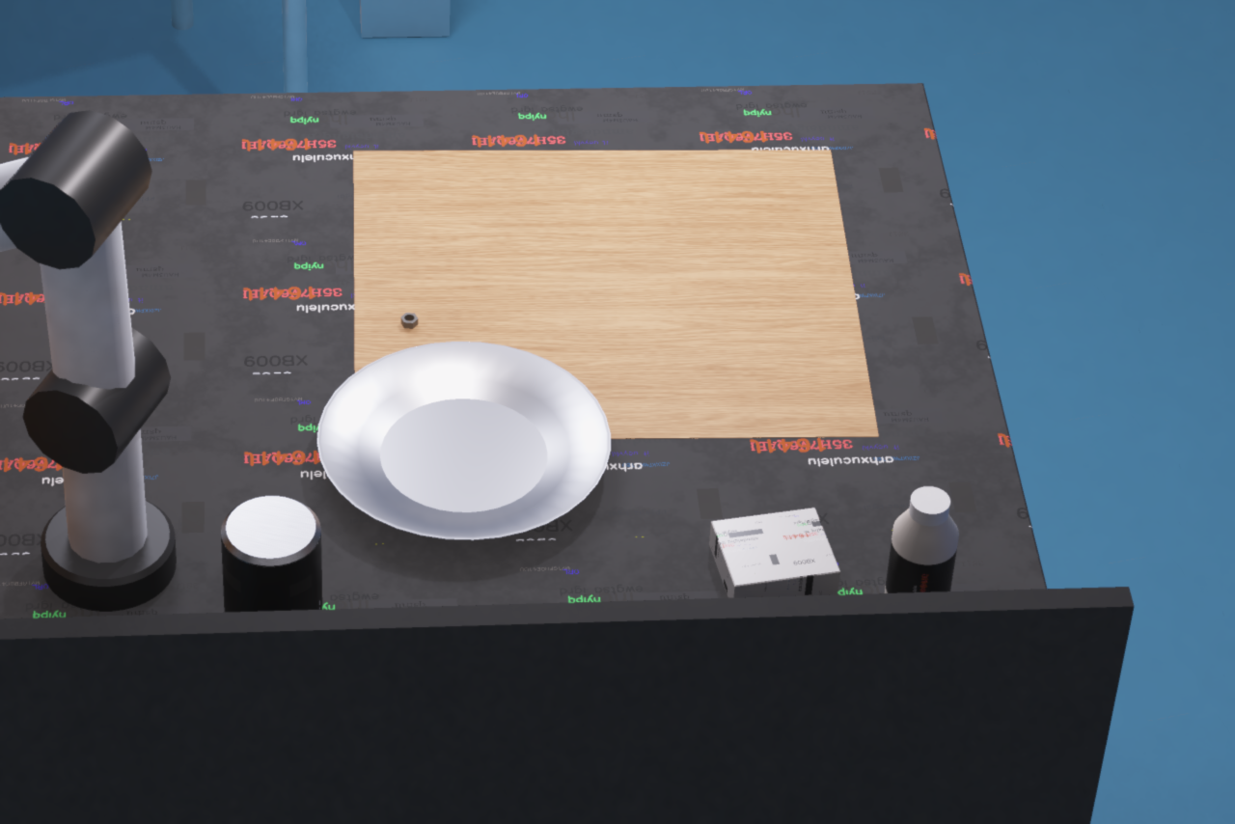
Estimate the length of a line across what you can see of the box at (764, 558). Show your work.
Physical span ≈ 9.0 cm
Endpoints: (717, 565), (830, 550)
Span in pixels = √((830 - 717)² + (565 - 550)²) = 114 px
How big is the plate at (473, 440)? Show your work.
Physical span ≈ 23.3 cm
Endpoints: (317, 440), (609, 440)
Span in pixels = 609 - 317 = 292 px
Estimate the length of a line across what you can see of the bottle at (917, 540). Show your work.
Physical span ≈ 5.0 cm
Endpoints: (891, 537), (956, 546)
Span in pixels = √((956 - 891)² + (546 - 537)²) = 66 px
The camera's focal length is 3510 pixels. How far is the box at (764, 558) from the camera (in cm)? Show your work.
Depth = focal length × physical span / span in pixels = 3510 × 9.0 / 114 = 277.1 cm
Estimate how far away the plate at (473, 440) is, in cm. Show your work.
Depth = focal length × physical span / span in pixels = 3510 × 23.3 / 292 = 280.1 cm
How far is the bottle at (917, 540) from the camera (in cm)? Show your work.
Depth = focal length × physical span / span in pixels = 3510 × 5.0 / 66 = 265.9 cm
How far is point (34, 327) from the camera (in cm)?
292.3
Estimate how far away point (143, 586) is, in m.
2.673
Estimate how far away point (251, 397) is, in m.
2.871
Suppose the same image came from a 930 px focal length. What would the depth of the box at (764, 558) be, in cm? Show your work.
Depth = focal length × physical span / span in pixels = 930 × 9.0 / 114 = 73.4 cm
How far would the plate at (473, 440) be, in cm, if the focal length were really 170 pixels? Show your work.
Depth = focal length × physical span / span in pixels = 170 × 23.3 / 292 = 13.6 cm
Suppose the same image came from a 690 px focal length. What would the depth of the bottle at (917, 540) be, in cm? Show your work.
Depth = focal length × physical span / span in pixels = 690 × 5.0 / 66 = 52.3 cm
